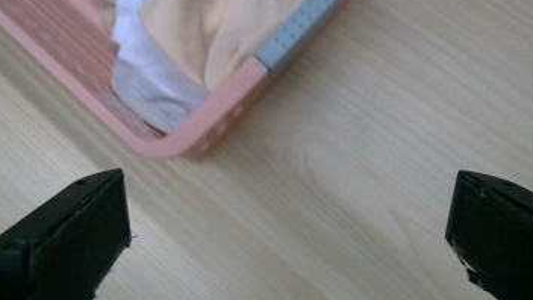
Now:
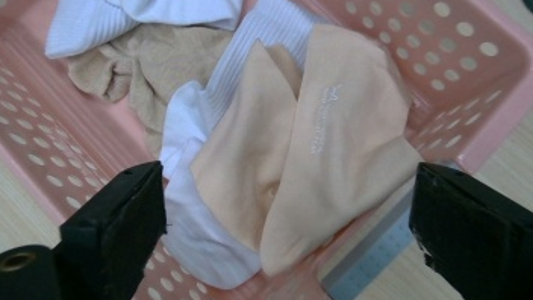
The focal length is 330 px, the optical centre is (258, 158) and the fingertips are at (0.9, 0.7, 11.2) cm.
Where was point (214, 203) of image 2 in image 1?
[160, 34]
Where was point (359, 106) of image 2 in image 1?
out of view
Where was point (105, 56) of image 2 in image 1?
out of view
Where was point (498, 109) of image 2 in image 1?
out of view
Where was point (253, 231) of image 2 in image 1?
[201, 68]
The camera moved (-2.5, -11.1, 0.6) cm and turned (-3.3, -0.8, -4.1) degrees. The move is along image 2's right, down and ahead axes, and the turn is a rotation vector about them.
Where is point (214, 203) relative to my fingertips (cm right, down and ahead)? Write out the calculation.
In image 1: (160, 34)
Lens distortion: small
Without the rotation = (160, 34) rotated by (3.3, 0.8, 4.1) degrees = (173, 6)
Parallax in y = 6 - 203 = -197 px
Pixels from centre = 6 - 158 = -152 px
Depth = (focal length × move down - pixels from centre × move ahead) / parallax = (330 × (-11.1) - (-152) × 0.6) / (-197) = (-3663 - (-91.2)) / (-197) = -3571.8 / (-197) = 18.1 cm
Right of the camera = (x - centre x) × depth / focal length = (214 - 258) × 18.1 / 330 = -2.4 cm
Down from the camera = (y - centre y) × depth / focal length = (203 - 158) × 18.1 / 330 = 2.5 cm
Offset = (right, down, depth) - fingertips = (-2.4, 2.5, 18.1) - (0.9, 0.7, 11.2) = (-3.3, 1.8, 6.9) cm
Between the fingers? no
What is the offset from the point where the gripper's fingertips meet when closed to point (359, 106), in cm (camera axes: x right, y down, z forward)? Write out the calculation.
In image 1: out of view, so can't triangulate
Depth ≈ 18.6 cm
Right of the camera = (x - centre x) × depth / focal length = (359 - 258) × 18.6 / 330 = 5.7 cm
Down from the camera = (y - centre y) × depth / focal length = (106 - 158) × 18.6 / 330 = -2.9 cm
Offset = (right, down, depth) - fingertips = (5.7, -2.9, 18.6) - (0.9, 0.7, 11.2) = (4.8, -3.6, 7.4) cm
Between the fingers? no
